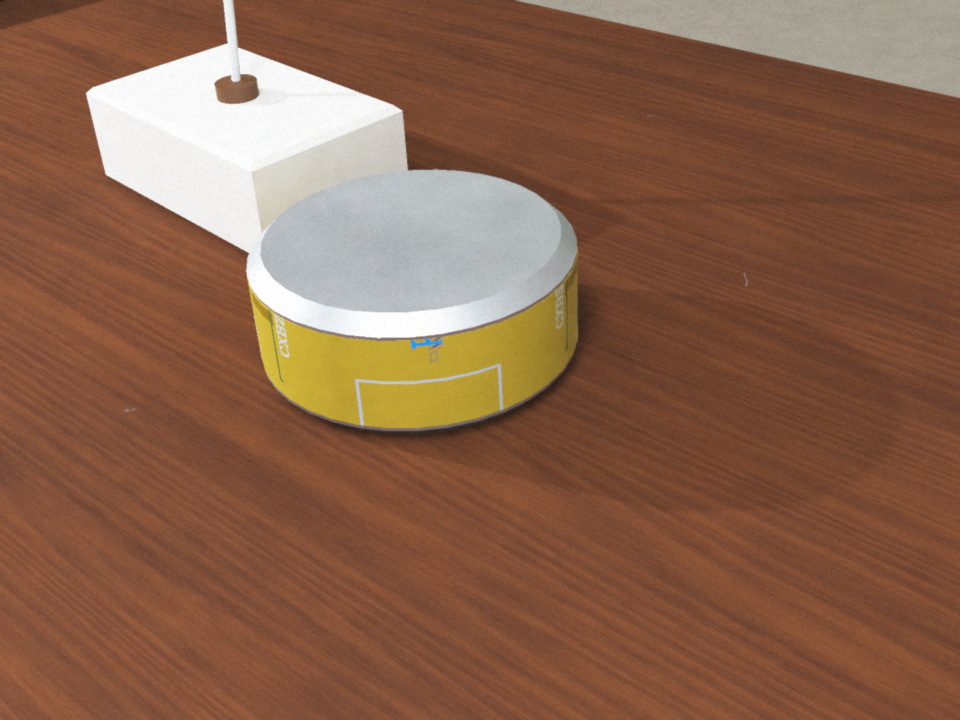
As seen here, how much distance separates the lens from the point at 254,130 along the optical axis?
0.373 metres

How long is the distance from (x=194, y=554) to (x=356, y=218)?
3.96 inches

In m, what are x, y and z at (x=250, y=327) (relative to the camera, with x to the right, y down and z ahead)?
(-0.065, -0.009, 0.342)

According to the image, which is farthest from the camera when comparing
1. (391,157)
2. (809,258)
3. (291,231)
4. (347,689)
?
(391,157)

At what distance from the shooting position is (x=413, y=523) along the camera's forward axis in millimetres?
270

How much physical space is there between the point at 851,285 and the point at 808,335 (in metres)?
0.031

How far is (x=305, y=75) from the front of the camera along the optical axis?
16.15 inches

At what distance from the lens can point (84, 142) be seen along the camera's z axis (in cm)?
45.9

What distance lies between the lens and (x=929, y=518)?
263 millimetres

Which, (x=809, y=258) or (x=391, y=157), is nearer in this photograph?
(x=809, y=258)

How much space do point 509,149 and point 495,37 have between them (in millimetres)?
120

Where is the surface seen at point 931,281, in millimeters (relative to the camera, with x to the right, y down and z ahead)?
(129, -22, 345)

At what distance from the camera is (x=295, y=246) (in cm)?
30.7

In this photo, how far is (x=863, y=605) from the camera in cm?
24.2

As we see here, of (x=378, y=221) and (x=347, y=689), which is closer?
(x=347, y=689)

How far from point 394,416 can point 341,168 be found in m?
0.116

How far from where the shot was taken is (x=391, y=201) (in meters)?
0.325

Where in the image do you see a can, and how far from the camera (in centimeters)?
(415,300), 28.2 centimeters
